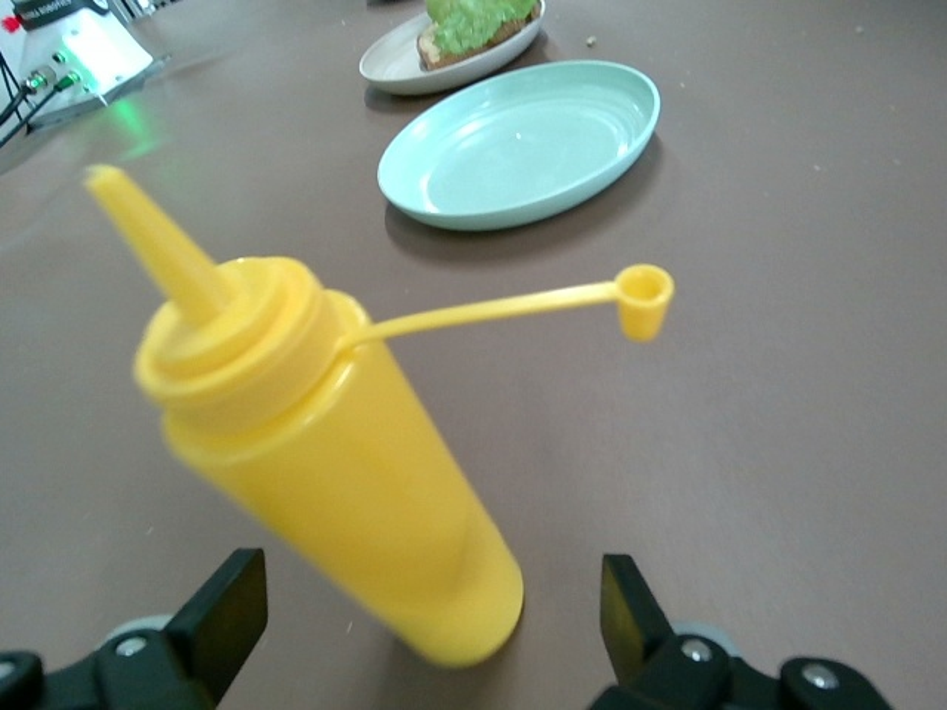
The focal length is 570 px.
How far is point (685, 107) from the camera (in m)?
0.400
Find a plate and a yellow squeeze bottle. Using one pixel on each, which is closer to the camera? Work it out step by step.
Plate: pixel (530, 141), depth: about 41.8 cm
Yellow squeeze bottle: pixel (281, 391), depth: about 10.0 cm
Compare the depths: 10.0 < 41.8
Closer to the camera: yellow squeeze bottle
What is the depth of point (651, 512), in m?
0.214
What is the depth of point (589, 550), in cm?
21.1
